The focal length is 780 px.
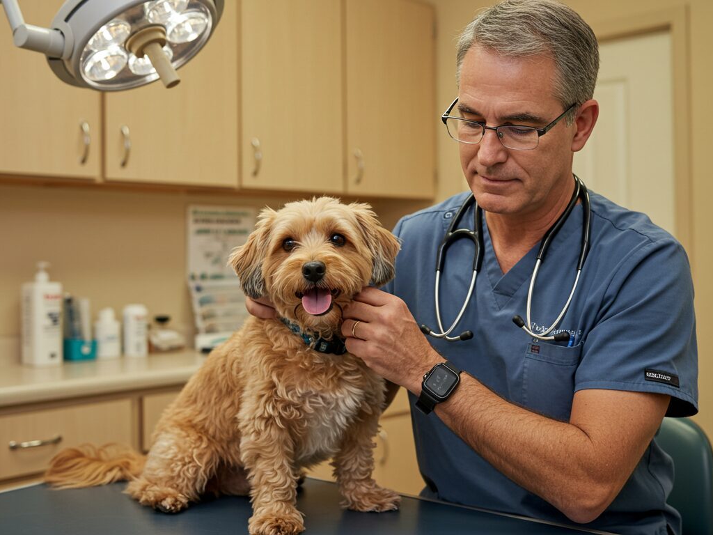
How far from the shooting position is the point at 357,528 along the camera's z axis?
1195 millimetres

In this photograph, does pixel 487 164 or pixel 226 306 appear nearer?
pixel 487 164

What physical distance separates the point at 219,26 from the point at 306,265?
1.98 metres

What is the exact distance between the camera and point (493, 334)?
4.83 feet

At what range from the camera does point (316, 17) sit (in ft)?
10.7

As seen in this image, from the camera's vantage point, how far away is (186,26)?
3.69 ft

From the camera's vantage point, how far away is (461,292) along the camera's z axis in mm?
1551

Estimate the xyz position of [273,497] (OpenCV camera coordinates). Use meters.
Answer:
(-0.13, 0.35, 1.20)

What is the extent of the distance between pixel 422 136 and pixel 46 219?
172cm

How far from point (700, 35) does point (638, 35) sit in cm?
27

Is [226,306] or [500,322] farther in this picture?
[226,306]

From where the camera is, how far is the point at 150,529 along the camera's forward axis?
3.89 feet

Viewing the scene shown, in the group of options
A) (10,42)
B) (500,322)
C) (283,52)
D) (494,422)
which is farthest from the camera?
(283,52)

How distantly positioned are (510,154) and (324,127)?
6.49 ft

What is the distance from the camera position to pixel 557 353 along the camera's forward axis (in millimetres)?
1365

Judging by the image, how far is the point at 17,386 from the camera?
7.35 ft

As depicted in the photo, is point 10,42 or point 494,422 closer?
point 494,422

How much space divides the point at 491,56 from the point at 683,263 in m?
0.49

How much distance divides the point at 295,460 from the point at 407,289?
1.55 feet

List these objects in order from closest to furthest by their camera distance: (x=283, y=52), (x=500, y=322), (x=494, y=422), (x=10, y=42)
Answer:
(x=494, y=422) → (x=500, y=322) → (x=10, y=42) → (x=283, y=52)

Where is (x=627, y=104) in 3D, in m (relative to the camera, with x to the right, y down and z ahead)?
(1.11, -0.67, 3.17)

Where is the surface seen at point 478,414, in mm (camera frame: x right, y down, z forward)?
(192, 232, 1231)

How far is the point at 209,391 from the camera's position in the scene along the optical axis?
1.37m
